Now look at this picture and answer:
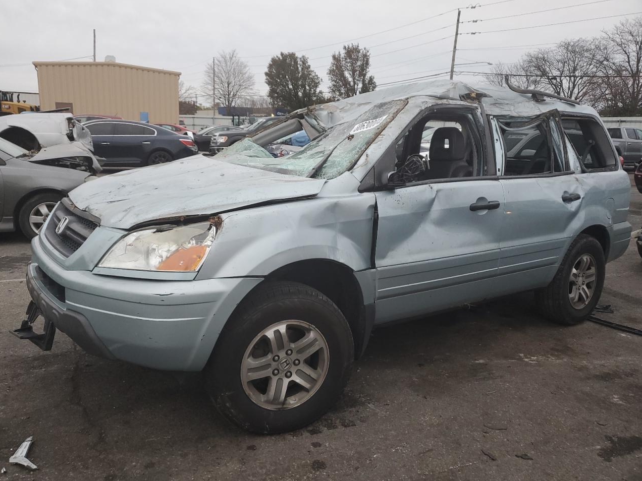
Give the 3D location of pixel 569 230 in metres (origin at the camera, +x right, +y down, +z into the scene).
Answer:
(1.84, -0.08, 3.93)

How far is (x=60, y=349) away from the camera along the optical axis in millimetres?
3448

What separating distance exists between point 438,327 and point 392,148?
5.97ft

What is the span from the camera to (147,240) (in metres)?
2.29

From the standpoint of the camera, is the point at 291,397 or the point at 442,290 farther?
the point at 442,290

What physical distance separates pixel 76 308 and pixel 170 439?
30.0 inches

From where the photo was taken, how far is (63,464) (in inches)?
89.7

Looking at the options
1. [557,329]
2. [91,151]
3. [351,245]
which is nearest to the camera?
[351,245]

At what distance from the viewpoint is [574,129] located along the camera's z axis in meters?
4.32

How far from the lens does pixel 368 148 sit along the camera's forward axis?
9.52 ft

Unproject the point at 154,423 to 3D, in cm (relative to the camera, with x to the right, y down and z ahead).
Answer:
(-83, 91, 264)

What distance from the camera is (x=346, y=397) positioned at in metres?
2.98

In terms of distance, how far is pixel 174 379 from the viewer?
3118 millimetres

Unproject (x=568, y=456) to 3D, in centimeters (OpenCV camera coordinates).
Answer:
(117, 102, 251)

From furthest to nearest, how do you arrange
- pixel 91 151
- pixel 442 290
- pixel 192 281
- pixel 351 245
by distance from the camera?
pixel 91 151 > pixel 442 290 > pixel 351 245 > pixel 192 281

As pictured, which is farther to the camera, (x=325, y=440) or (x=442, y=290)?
(x=442, y=290)

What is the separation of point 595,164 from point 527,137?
898 millimetres

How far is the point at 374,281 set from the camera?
9.29 ft

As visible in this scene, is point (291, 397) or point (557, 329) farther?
point (557, 329)

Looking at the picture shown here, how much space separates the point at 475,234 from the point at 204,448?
6.51ft

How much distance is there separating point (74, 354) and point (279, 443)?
165 centimetres

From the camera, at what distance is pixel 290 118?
4121mm

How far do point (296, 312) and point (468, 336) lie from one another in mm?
2027
